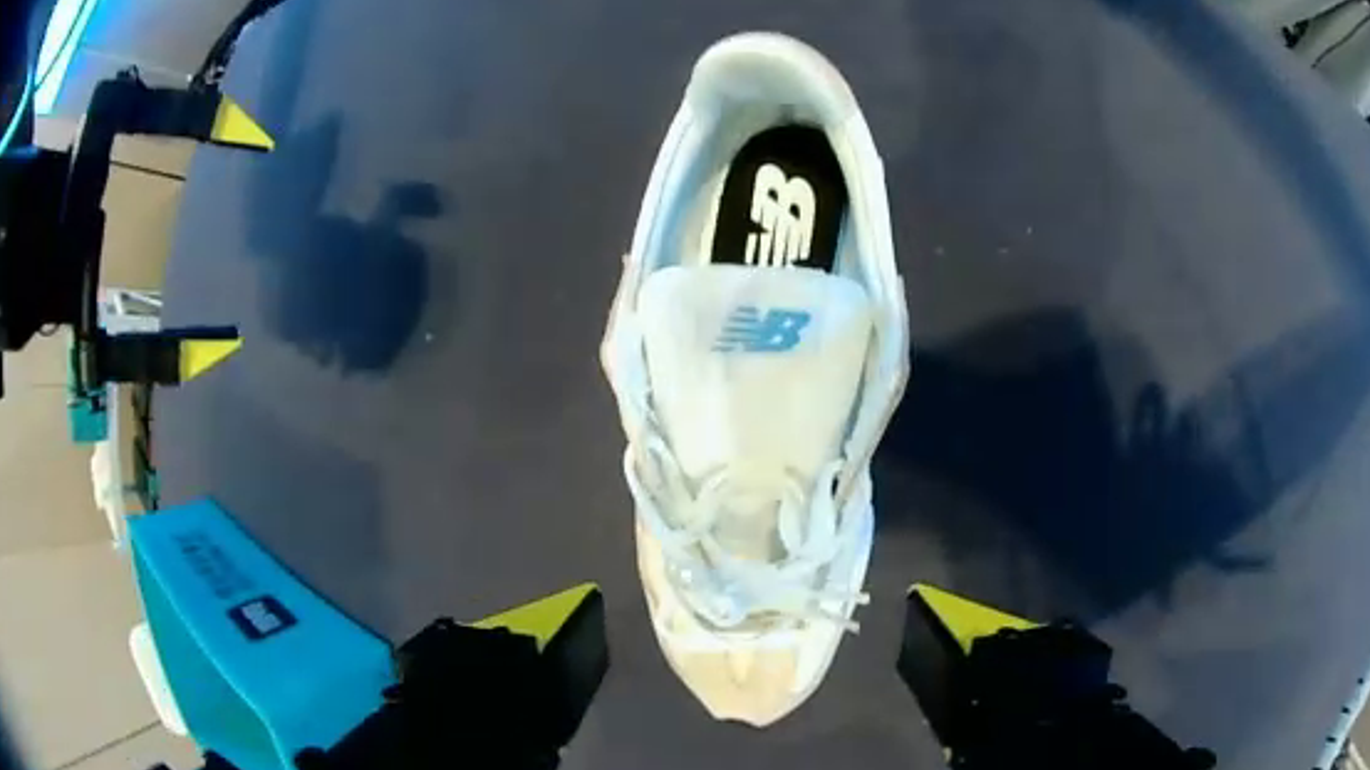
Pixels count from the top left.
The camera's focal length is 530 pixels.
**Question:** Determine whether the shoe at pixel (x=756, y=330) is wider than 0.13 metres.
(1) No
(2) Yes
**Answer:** (1) No

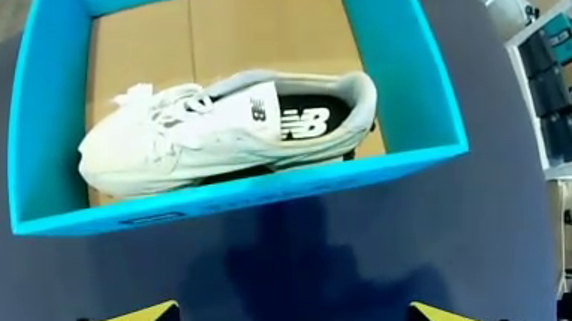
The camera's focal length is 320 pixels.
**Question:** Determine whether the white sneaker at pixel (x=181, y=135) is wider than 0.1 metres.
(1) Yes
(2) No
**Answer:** (2) No

